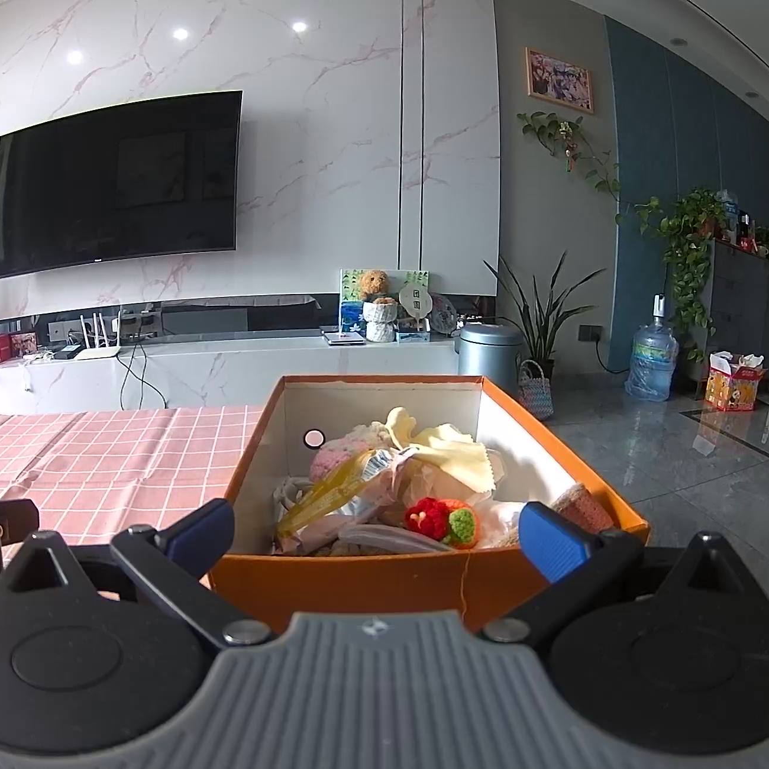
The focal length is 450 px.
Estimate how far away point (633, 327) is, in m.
2.21
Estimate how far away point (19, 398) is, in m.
1.41
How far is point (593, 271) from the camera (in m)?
2.08
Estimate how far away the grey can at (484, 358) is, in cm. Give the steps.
Physical size ≈ 22.9 cm
Edges: (458, 356), (519, 362)
Size in the image = √((519 - 458)² + (362 - 356)²) = 61 px
Distance from the camera = focal length · physical size / size in the image = 450 · 22.9 / 61 = 168.9 cm
